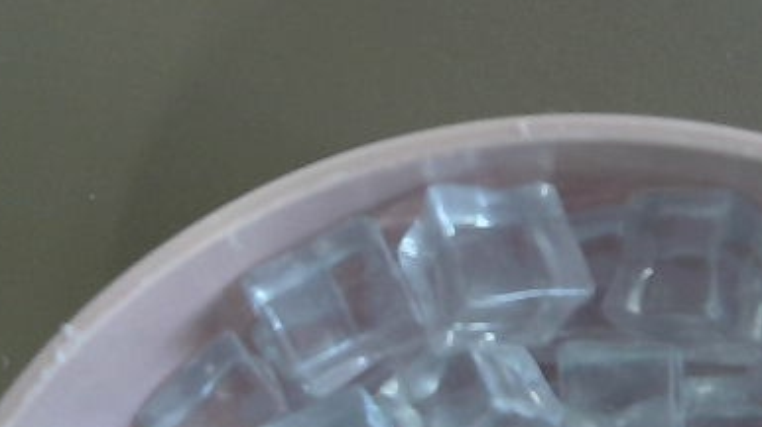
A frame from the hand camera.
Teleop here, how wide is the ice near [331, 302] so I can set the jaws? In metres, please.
Around 0.027 m.

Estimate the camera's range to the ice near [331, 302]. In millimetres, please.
Around 148 mm.

